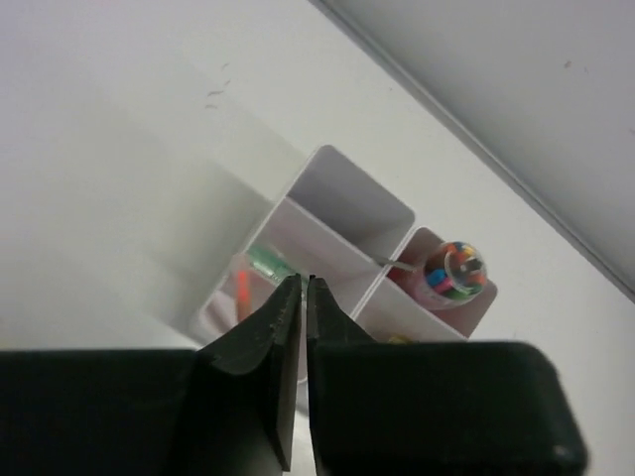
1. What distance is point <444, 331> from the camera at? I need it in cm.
32
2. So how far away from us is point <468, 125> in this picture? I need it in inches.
25
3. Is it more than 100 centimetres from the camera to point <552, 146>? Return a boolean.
false
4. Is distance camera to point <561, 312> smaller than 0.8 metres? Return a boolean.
true
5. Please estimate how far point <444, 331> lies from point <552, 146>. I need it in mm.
450
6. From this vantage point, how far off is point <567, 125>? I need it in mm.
574
